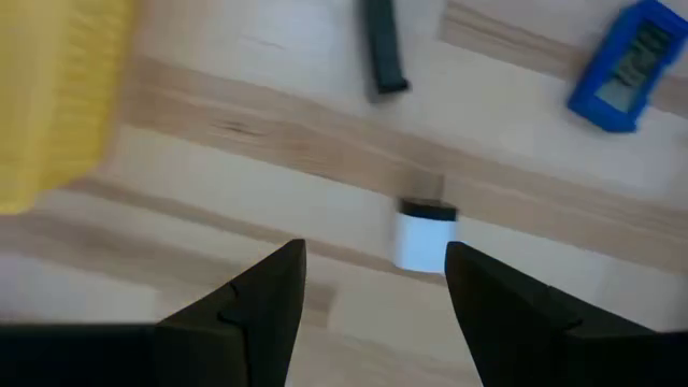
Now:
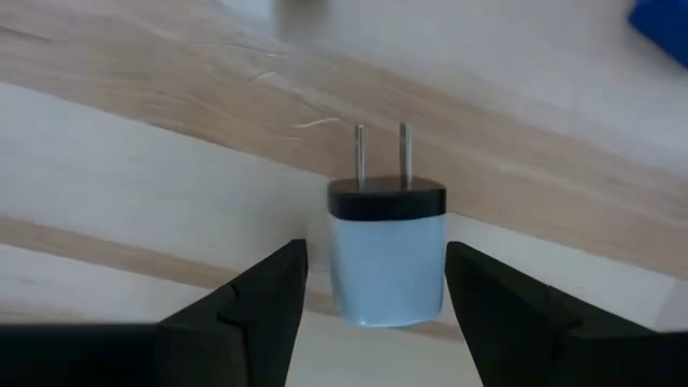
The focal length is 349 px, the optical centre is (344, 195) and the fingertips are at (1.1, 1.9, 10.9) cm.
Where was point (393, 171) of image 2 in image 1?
[434, 197]
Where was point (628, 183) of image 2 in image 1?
[576, 198]
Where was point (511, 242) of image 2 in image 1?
[500, 234]
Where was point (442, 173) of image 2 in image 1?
[460, 195]
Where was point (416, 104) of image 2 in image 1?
[447, 158]
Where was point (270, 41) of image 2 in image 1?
[368, 129]
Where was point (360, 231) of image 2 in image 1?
[417, 224]
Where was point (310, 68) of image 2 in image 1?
[389, 142]
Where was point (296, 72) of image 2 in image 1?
[382, 144]
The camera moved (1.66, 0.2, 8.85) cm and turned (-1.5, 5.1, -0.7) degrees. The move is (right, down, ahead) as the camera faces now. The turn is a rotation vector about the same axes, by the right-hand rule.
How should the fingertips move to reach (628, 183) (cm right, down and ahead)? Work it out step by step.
Same point in image 1: (576, 198)
Lens distortion: small
Without the rotation = (576, 198) rotated by (1.5, -5.1, 0.7) degrees = (534, 191)
Disparity in x = 534 - 628 = -94 px
Pixels from centre = 534 - 344 = 190 px
Depth = (focal length * move right - pixels from centre * move ahead) / disparity = (349 * 1.66 - 190 * 8.85) / (-94) = (579.34 - 1681.5) / (-94) = -1102.16 / (-94) = 11.7 cm
Right of the camera = (x - centre x) * depth / focal length = (628 - 344) * 11.7 / 349 = 9.5 cm
Down from the camera = (y - centre y) * depth / focal length = (183 - 195) * 11.7 / 349 = -0.4 cm
Offset = (right, down, depth) - fingertips = (9.5, -0.4, 11.7) - (1.1, 1.9, 10.9) = (8.4, -2.3, 0.8) cm
Between the fingers? no
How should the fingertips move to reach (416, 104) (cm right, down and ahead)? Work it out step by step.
Same point in image 1: (447, 158)
Lens distortion: small
Without the rotation = (447, 158) rotated by (1.5, -5.1, 0.7) degrees = (415, 151)
Disparity in y = 151 - 104 = 47 px
Pixels from centre = 151 - 195 = -44 px
Depth = (focal length * move down - pixels from centre * move ahead) / disparity = (349 * 0.2 - (-44) * 8.85) / 47 = (69.8 - (-389.4)) / 47 = 459.2 / 47 = 9.8 cm
Right of the camera = (x - centre x) * depth / focal length = (416 - 344) * 9.8 / 349 = 2.0 cm
Down from the camera = (y - centre y) * depth / focal length = (104 - 195) * 9.8 / 349 = -2.6 cm
Offset = (right, down, depth) - fingertips = (2.0, -2.6, 9.8) - (1.1, 1.9, 10.9) = (0.9, -4.5, -1.1) cm
Between the fingers? no
